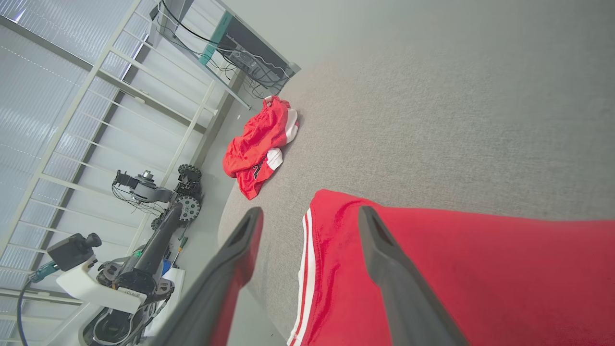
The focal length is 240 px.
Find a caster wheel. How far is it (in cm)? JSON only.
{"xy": [190, 205], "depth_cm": 167.4}
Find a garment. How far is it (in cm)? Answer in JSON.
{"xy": [252, 156], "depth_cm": 46.6}
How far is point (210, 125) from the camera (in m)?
2.127
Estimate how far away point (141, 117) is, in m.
1.912
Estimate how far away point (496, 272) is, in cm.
12.2
